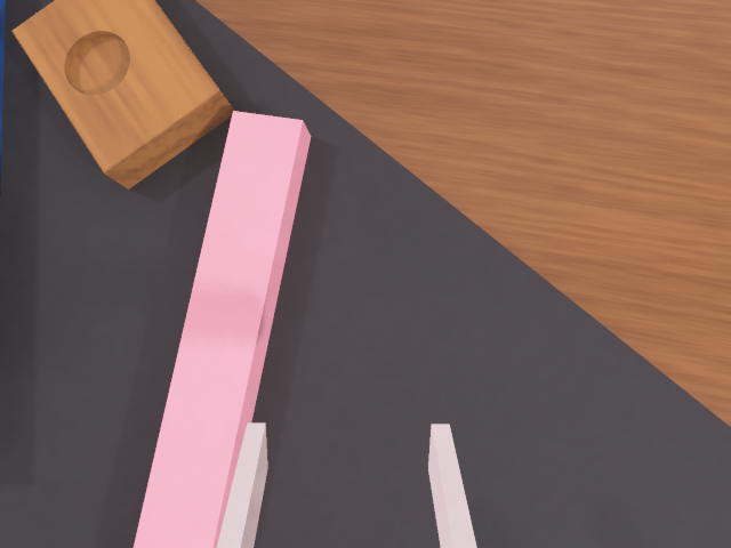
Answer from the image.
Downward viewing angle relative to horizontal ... 78 deg
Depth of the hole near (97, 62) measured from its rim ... 5 mm
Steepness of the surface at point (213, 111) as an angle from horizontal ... 90 deg
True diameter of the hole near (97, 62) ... 25 mm
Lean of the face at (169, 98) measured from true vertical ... 90 deg
